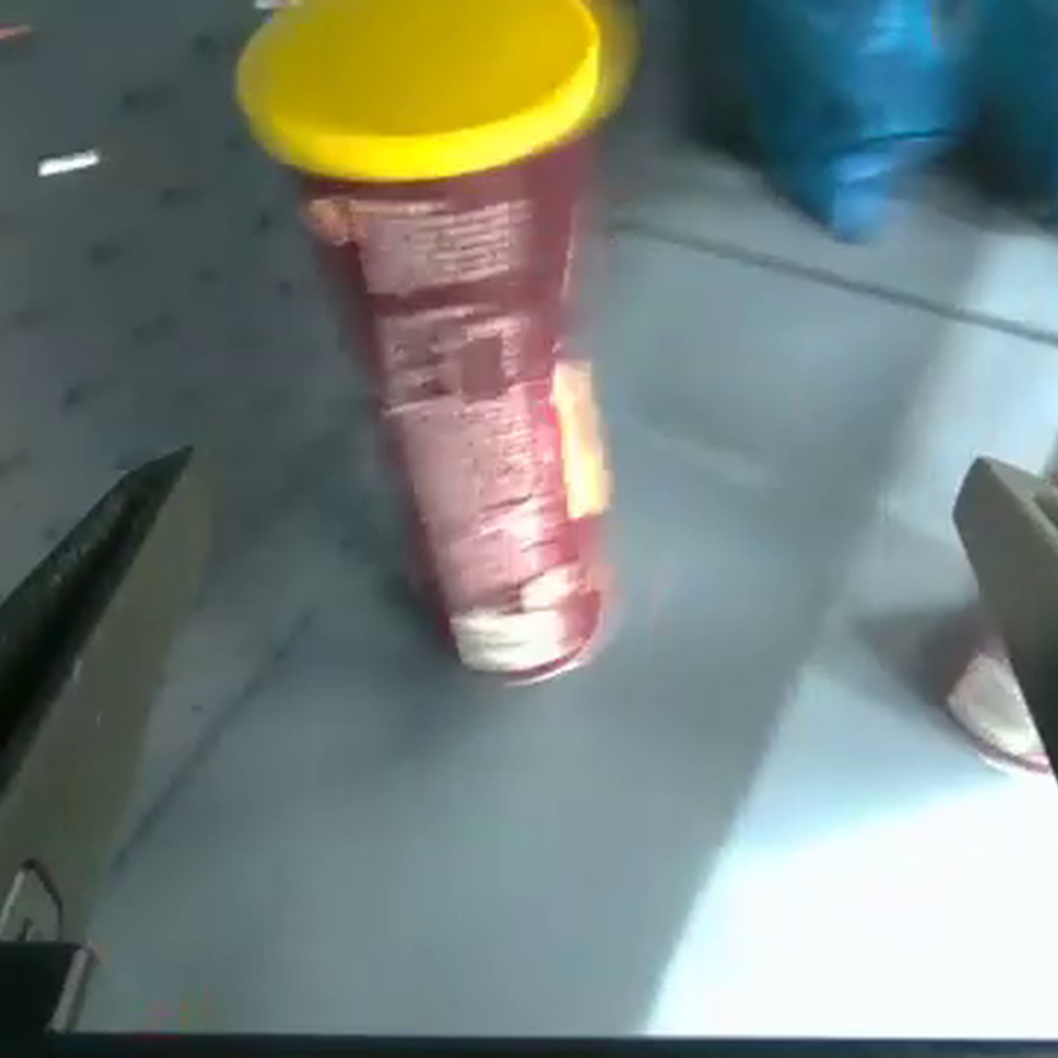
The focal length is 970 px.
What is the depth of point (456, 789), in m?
0.311
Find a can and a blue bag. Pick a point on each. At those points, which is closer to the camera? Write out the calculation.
Can: pixel (427, 104), depth ≈ 17.5 cm
Blue bag: pixel (844, 72), depth ≈ 41.5 cm
Compare the depths: 17.5 < 41.5
Closer: can
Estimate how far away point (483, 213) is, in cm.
18.7
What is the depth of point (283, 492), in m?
0.315
